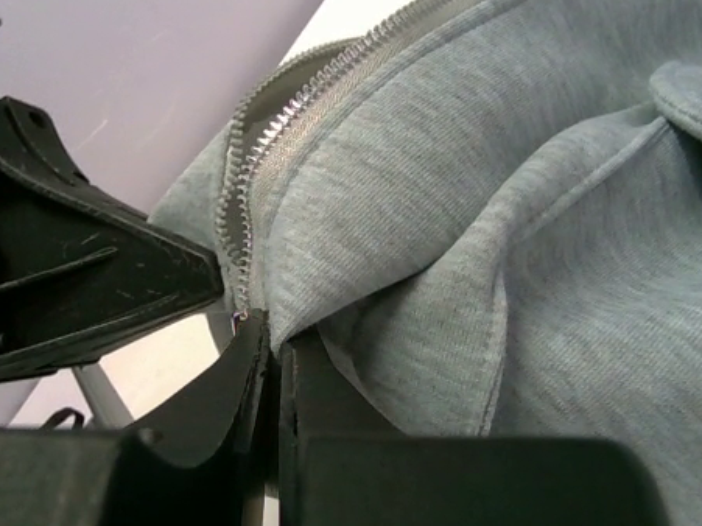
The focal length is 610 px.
[request] Point to the zipper, then give the depth in m. If something is missing from the image, reply skip.
[reply] [277, 125], 0.153 meters
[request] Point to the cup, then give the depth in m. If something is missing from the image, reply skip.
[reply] skip
[request] What's the depth of the surface at [119, 19] in this frame? Tell me briefly.
[reply] It's roughly 0.750 meters from the lens.
[request] what is distance of the surface at [536, 42] to the camera
Tell me briefly.
[reply] It's 0.153 meters away.
